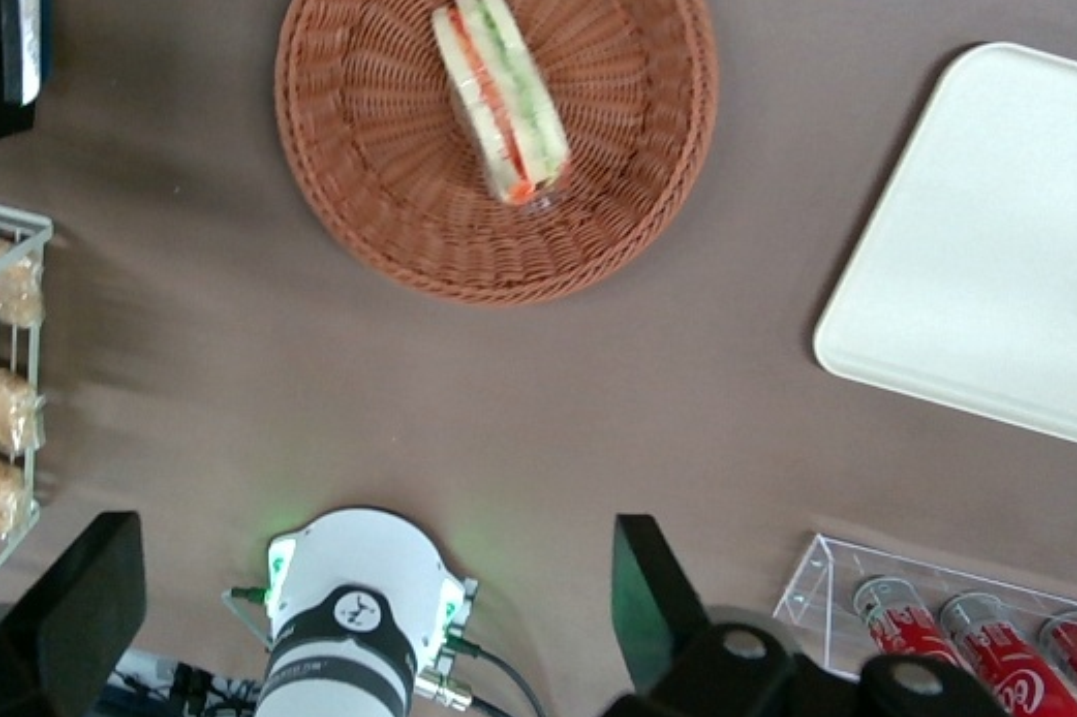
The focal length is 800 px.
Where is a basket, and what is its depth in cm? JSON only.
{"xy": [377, 174], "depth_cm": 60.5}
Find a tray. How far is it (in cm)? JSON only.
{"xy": [995, 261], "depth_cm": 59.6}
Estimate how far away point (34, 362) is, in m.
0.69
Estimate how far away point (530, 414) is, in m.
0.69
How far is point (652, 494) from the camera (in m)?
0.70
